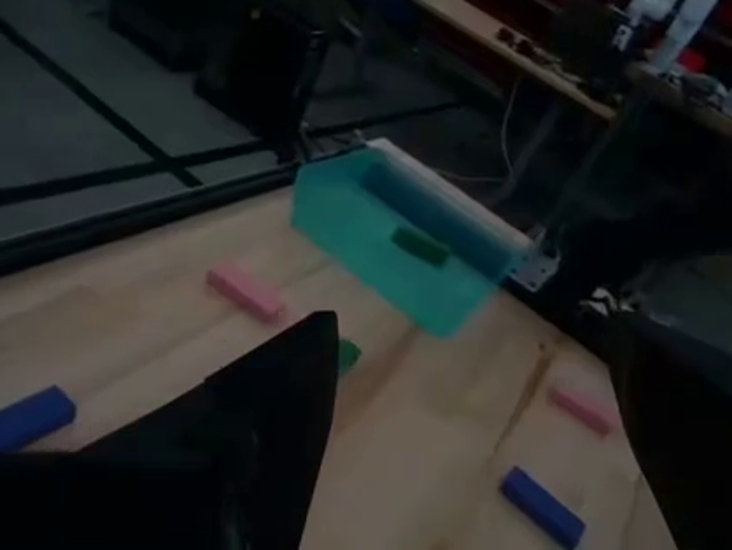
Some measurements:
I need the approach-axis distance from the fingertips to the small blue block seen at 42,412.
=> About 0.207m.
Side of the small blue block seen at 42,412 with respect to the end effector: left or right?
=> Easy: left.
